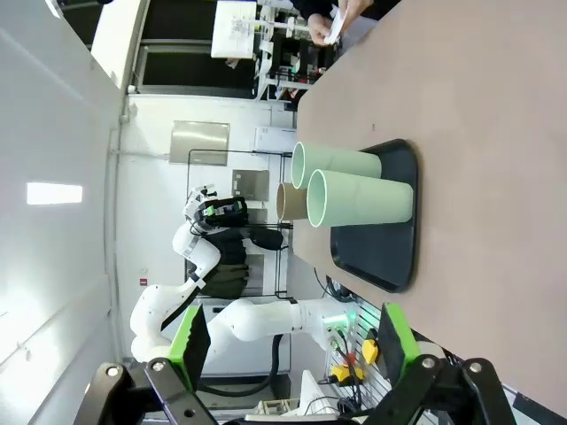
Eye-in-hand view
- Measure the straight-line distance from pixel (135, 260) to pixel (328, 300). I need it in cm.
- Approximately 369.6 cm.
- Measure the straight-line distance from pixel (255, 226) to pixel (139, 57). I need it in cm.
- Approximately 301.7 cm.
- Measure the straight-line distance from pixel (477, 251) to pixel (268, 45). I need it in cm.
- Approximately 308.1 cm.
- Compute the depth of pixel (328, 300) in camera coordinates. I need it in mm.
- Maybe 1044 mm.
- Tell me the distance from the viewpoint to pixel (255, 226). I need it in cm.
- Depth: 424.8 cm.
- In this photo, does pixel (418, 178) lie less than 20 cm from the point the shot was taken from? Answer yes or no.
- no
